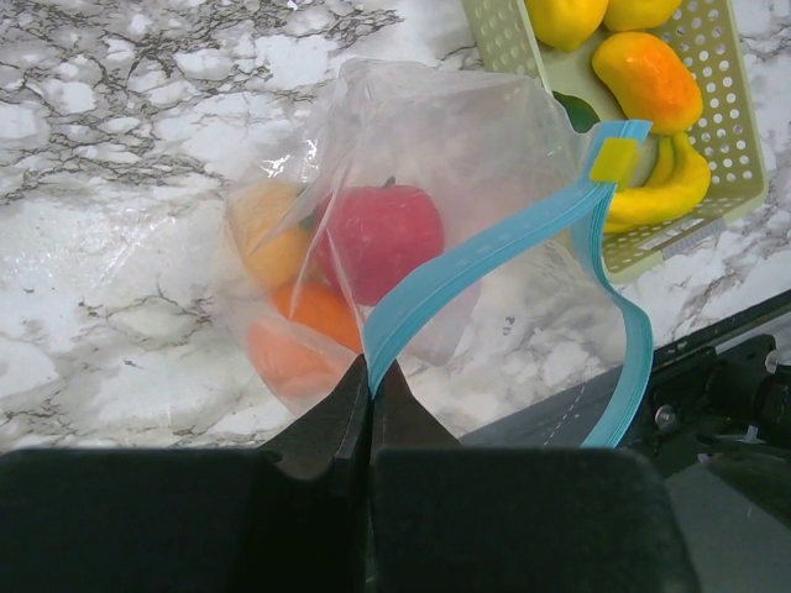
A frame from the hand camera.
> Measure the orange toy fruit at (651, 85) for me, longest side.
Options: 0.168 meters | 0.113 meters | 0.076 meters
0.113 meters
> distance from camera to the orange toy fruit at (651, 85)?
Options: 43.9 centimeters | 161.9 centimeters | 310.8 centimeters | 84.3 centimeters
43.9 centimeters
